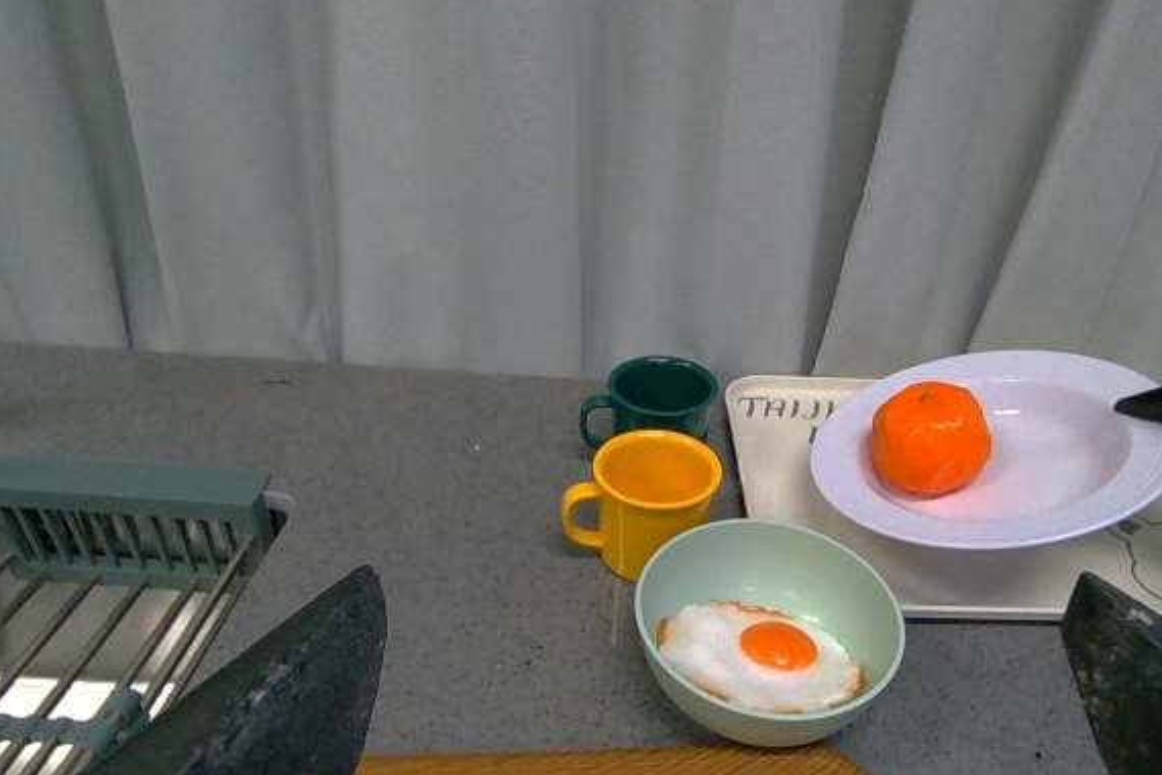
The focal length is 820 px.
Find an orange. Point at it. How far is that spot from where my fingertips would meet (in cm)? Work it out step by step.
Where the fingertips would meet: at (725, 596), depth ≈ 10.2 cm
Orange: at (932, 441), depth ≈ 49.4 cm
Forward = object depth - fingertip depth = 49.4 - 10.2 = 39.2 cm
Right of the fingertips ≈ 16.6 cm
Down from the fingertips ≈ -2.2 cm
Distance = √(forward² + right² + down²) = √(39.2² + 16.6² + (-2.2)²) = 42.6 cm
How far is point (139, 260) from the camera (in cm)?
67.4
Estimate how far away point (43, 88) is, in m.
0.584
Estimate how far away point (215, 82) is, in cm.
56.9
